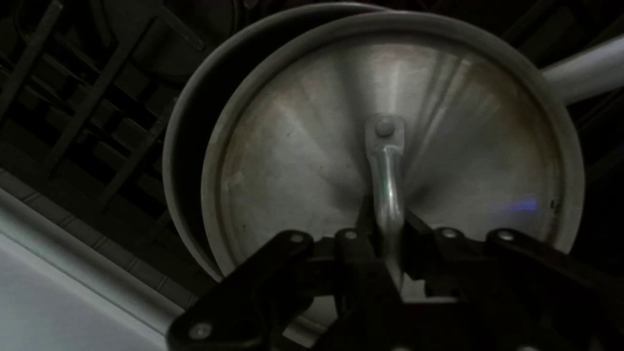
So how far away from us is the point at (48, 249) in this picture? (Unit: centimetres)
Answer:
38.0cm
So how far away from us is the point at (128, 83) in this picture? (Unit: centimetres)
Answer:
31.3cm
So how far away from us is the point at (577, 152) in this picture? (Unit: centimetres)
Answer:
16.6cm
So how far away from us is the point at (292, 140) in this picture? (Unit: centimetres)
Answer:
17.6cm
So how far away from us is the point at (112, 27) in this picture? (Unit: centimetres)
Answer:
29.7cm
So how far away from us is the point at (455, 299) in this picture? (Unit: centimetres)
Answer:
9.7cm
